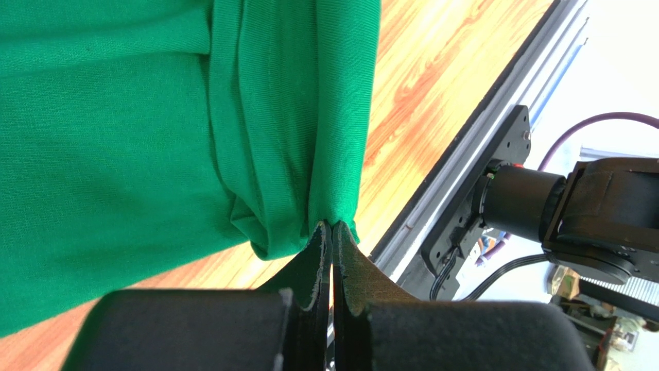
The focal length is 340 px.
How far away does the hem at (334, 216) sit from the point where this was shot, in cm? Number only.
14.1

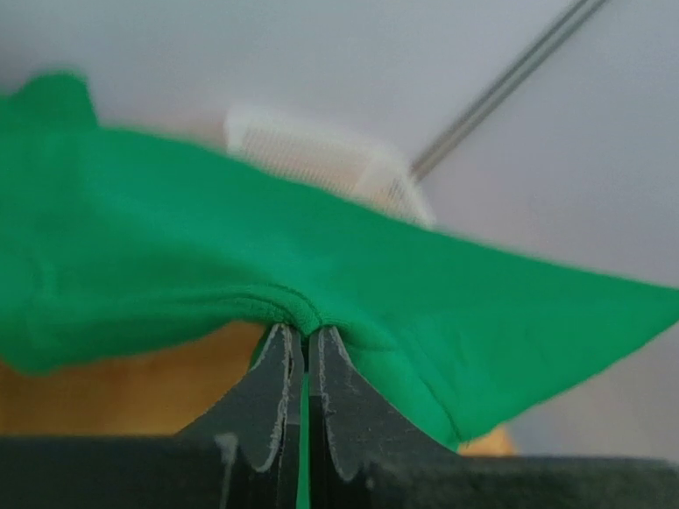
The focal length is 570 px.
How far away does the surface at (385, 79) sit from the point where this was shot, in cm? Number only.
84.0

